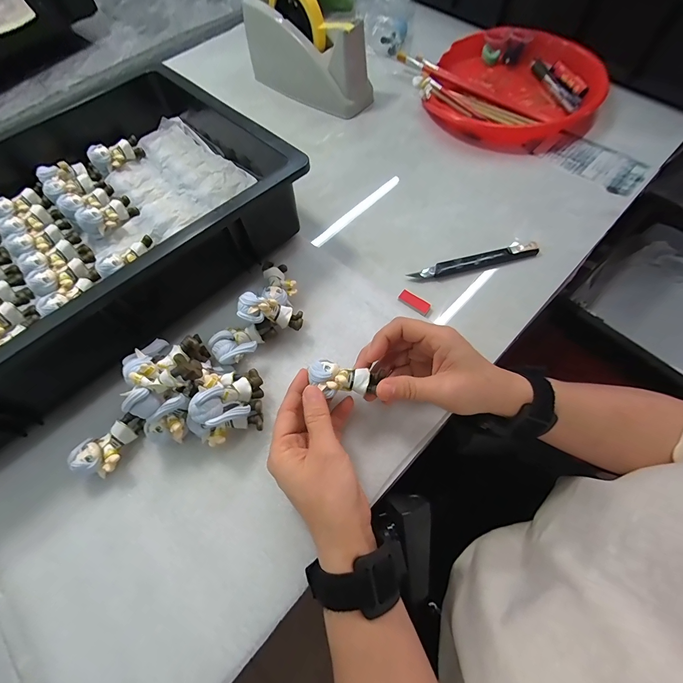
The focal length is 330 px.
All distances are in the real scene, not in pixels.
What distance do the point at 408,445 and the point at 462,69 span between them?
583 mm

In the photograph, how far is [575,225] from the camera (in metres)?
0.395

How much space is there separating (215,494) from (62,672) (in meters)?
0.147

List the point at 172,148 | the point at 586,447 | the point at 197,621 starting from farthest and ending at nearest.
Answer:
the point at 172,148 → the point at 586,447 → the point at 197,621

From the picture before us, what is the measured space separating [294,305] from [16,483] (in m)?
0.289

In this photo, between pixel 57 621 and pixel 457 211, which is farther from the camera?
pixel 457 211

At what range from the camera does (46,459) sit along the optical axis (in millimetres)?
293

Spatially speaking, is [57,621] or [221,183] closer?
[57,621]

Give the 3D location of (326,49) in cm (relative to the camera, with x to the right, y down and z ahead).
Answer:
(-2.2, -43.3, 48.7)

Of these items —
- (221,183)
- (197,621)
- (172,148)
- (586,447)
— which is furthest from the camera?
(172,148)

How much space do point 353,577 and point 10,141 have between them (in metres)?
0.627

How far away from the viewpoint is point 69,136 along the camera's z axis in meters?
0.443

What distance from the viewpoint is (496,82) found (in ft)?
1.642

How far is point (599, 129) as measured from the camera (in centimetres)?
45.3

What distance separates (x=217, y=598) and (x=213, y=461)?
0.099m

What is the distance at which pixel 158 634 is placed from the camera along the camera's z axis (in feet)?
0.786

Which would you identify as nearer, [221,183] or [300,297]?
[300,297]

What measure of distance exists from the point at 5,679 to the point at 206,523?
0.161m

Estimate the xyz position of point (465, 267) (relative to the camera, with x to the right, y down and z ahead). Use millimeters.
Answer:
(137, -82, 365)

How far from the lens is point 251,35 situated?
0.515 metres

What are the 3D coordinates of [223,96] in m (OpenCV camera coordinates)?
(-0.208, -0.432, 0.582)

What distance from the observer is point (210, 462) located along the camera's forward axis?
290 mm

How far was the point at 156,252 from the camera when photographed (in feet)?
0.935
